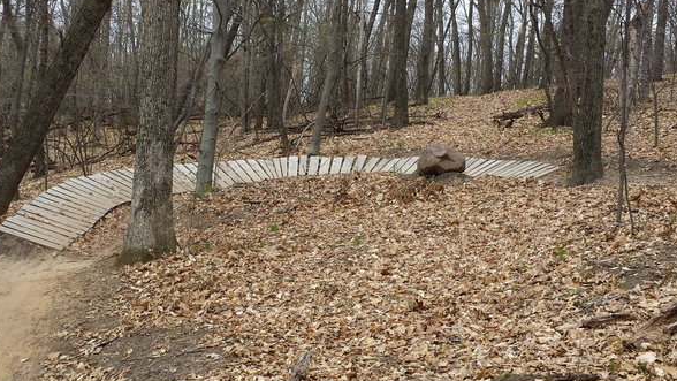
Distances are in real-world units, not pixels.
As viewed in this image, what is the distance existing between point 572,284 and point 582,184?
3.89 meters

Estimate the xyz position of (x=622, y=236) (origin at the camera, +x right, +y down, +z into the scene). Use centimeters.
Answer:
(287, 47, 659)

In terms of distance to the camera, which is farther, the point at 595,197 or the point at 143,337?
the point at 595,197

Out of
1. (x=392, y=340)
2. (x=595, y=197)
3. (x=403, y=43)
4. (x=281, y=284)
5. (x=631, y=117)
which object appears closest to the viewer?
(x=392, y=340)

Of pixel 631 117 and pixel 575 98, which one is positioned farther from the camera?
pixel 631 117

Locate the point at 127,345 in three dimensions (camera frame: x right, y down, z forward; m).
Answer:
(-1.98, 1.46, 5.77)

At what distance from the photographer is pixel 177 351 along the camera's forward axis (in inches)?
215

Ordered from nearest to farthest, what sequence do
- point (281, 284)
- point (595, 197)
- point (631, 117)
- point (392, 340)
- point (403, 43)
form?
point (392, 340), point (281, 284), point (595, 197), point (631, 117), point (403, 43)

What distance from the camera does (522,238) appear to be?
728 centimetres

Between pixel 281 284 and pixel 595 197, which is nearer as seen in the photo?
pixel 281 284

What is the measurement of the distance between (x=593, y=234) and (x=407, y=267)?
199 cm

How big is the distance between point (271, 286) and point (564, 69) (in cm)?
627

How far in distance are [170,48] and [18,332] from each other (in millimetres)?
3687

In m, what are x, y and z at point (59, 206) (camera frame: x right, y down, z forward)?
(-4.46, 0.26, 9.79)

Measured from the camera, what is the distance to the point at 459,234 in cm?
789

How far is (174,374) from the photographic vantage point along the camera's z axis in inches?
199

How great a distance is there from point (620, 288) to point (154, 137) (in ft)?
17.2

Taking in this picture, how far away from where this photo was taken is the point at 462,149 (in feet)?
46.5

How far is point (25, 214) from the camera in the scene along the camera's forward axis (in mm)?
9260

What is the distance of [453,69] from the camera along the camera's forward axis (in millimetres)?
37693

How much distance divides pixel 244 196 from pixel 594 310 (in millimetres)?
6936

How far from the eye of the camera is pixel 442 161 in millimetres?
10805

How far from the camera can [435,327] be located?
536cm
